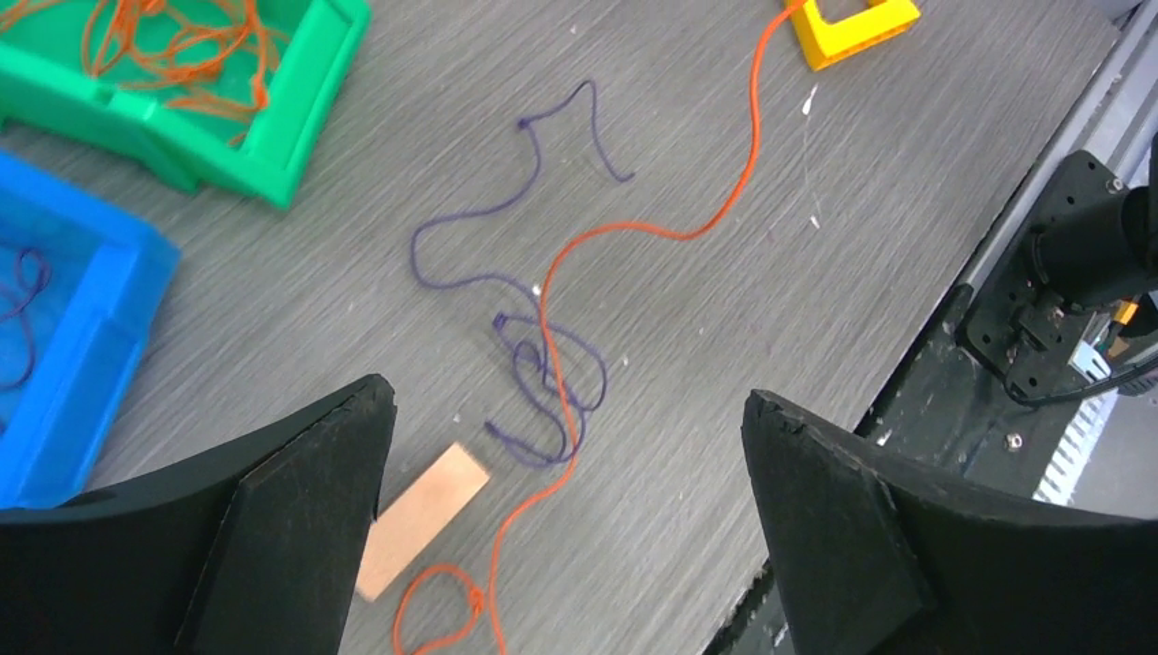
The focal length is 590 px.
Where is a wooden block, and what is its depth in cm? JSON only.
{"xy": [411, 521], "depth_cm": 26.9}
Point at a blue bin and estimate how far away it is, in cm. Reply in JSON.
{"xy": [74, 239], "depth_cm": 23.6}
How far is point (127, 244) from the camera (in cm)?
23.0
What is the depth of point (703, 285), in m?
0.346
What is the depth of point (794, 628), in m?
0.114
